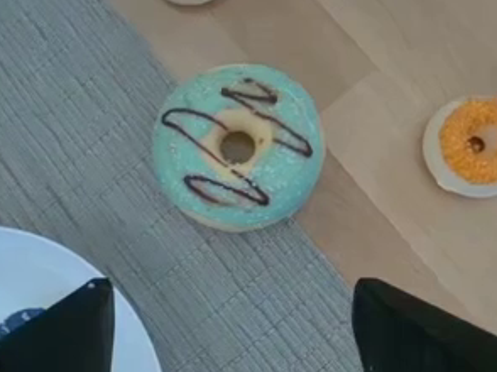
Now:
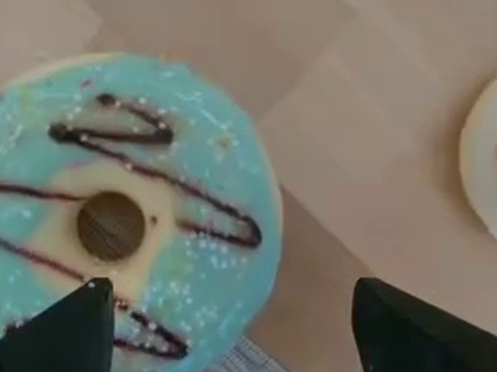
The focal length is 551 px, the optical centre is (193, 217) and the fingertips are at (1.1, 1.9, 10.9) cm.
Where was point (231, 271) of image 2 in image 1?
[295, 165]
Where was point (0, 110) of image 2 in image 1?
[200, 80]
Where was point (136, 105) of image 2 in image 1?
[261, 84]
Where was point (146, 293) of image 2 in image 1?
[252, 170]
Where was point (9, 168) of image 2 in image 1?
[200, 105]
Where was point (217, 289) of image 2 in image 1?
[287, 172]
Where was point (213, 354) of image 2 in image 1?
[282, 207]
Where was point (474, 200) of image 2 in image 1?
[429, 165]
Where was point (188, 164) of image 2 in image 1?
[282, 113]
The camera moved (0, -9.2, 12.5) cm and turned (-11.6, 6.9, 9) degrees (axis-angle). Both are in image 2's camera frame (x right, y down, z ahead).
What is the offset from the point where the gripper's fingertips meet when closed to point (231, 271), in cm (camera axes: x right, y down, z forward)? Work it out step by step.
Match in image 1: (295, 165)
Lens distortion: small
With the camera's turn undone = (295, 165) rotated by (11.6, -6.9, -9) degrees = (212, 40)
Parallax in y = 40 - 271 = -231 px
Pixels from centre = 40 - 217 = -177 px
Depth = (focal length × move down - pixels from centre × move ahead) / parallax = (551 × (-9.2) - (-177) × 12.5) / (-231) = (-5069.2 - (-2212.5)) / (-231) = -2856.7 / (-231) = 12.4 cm
Right of the camera = (x - centre x) × depth / focal length = (231 - 193) × 12.4 / 551 = 0.9 cm
Down from the camera = (y - centre y) × depth / focal length = (271 - 217) × 12.4 / 551 = 1.2 cm
Offset = (right, down, depth) - fingertips = (0.9, 1.2, 12.4) - (1.1, 1.9, 10.9) = (-0.2, -0.7, 1.5) cm
Between the fingers? no
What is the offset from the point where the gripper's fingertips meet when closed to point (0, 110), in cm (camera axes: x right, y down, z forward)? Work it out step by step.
Match in image 1: (200, 80)
Lens distortion: small
With the camera's turn undone = (200, 80) rotated by (11.6, -6.9, -9) degrees = (99, -42)
Parallax in y = -42 - 110 = -152 px
Pixels from centre = -42 - 217 = -259 px
Depth = (focal length × move down - pixels from centre × move ahead) / parallax = (551 × (-9.2) - (-259) × 12.5) / (-152) = (-5069.2 - (-3237.5)) / (-152) = -1831.7 / (-152) = 12.1 cm
Right of the camera = (x - centre x) × depth / focal length = (0 - 193) × 12.1 / 551 = -4.2 cm
Down from the camera = (y - centre y) × depth / focal length = (110 - 217) × 12.1 / 551 = -2.3 cm
Offset = (right, down, depth) - fingertips = (-4.2, -2.3, 12.1) - (1.1, 1.9, 10.9) = (-5.3, -4.2, 1.2) cm
Between the fingers? no
